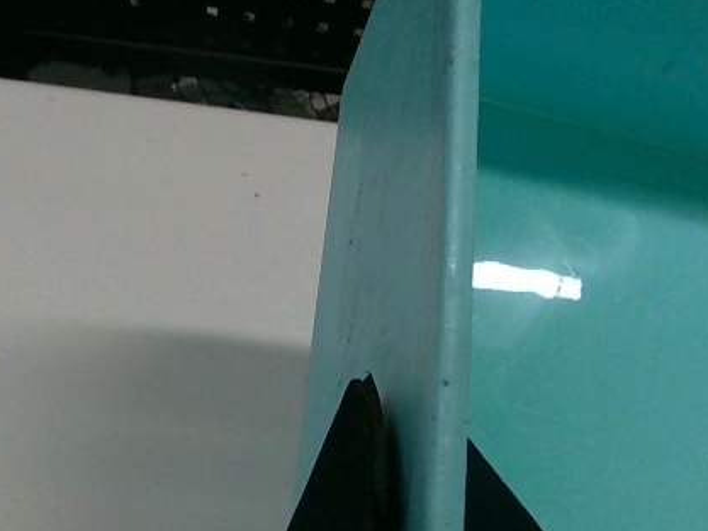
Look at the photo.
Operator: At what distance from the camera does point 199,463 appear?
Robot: From the viewpoint of this photo, point 199,463 is 11.9 inches away.
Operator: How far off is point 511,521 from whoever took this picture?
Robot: Point 511,521 sits 2.8 inches from the camera.
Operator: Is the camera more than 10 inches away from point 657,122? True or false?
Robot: false
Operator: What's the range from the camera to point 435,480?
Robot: Point 435,480 sits 2.7 inches from the camera.
